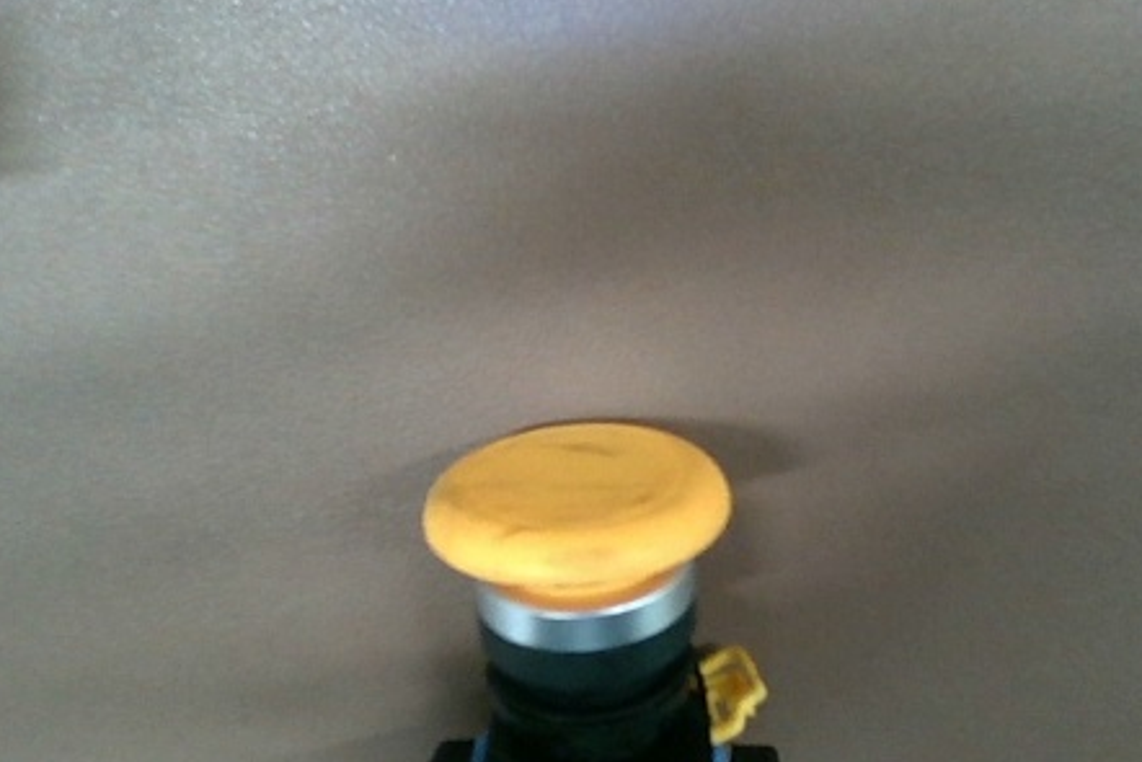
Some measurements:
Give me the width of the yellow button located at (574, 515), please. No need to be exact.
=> 0.04 m
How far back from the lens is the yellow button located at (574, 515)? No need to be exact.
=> 0.12 m
